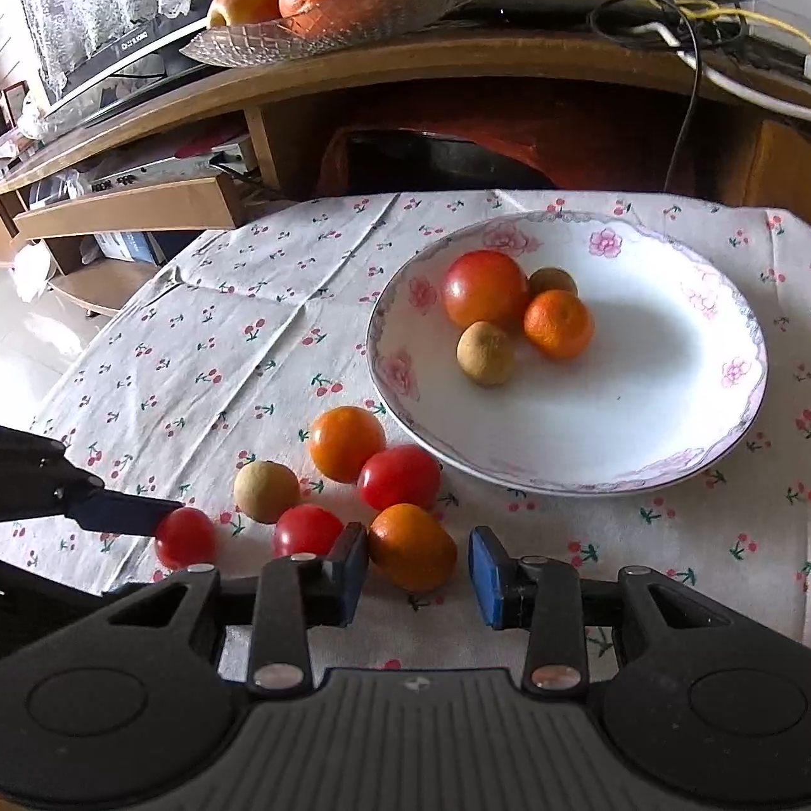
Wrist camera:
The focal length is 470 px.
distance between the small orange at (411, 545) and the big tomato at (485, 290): 12.6 centimeters
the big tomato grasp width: 4.1 centimeters
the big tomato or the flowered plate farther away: the big tomato
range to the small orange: 13.4 centimeters
